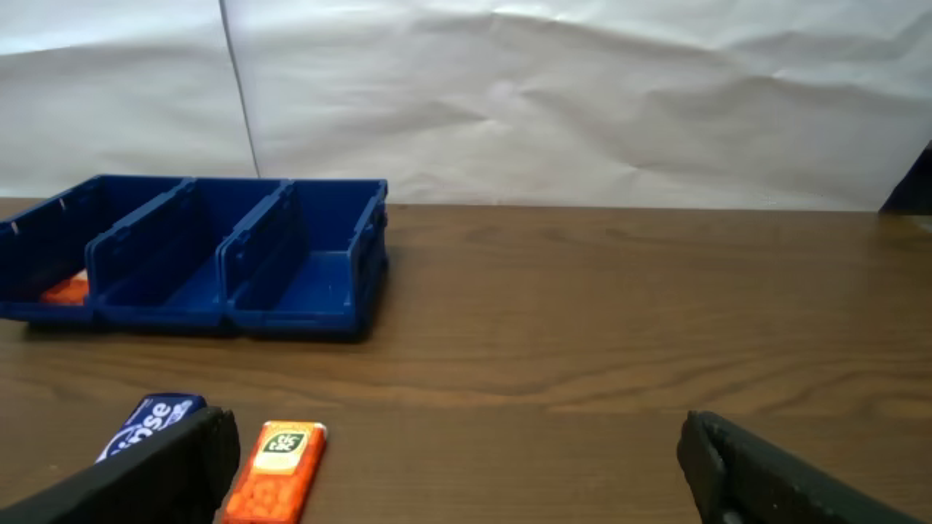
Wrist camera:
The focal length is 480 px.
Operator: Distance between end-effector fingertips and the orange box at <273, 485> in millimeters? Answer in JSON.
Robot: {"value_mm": 205}
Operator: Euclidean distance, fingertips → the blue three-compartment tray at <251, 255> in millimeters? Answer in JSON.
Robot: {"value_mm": 332}
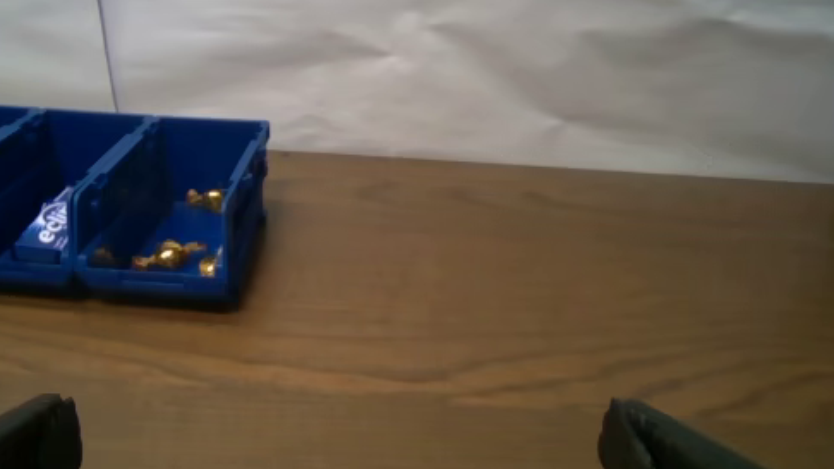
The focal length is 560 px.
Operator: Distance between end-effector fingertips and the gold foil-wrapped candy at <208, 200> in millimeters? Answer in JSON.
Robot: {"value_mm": 423}
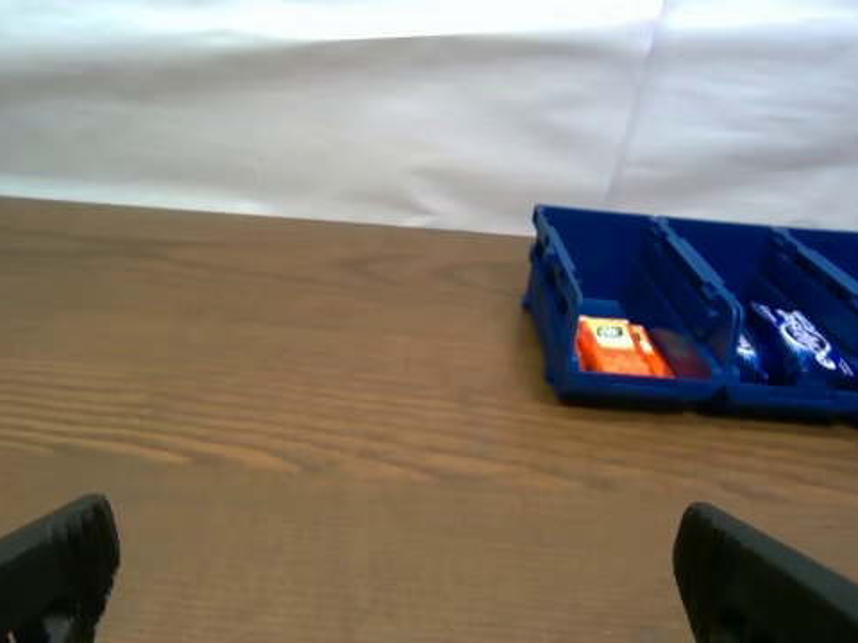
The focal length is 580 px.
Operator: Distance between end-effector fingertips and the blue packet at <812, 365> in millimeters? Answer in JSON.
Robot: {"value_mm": 377}
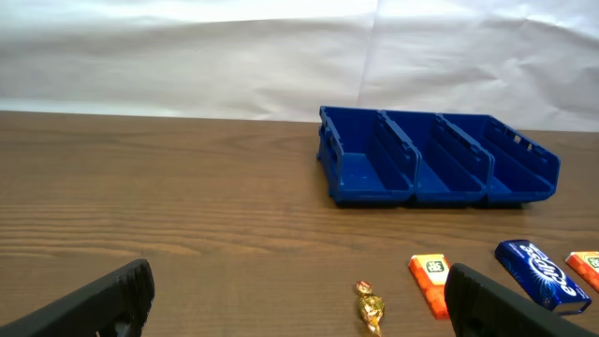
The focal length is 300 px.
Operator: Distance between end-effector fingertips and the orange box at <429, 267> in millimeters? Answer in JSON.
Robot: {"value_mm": 258}
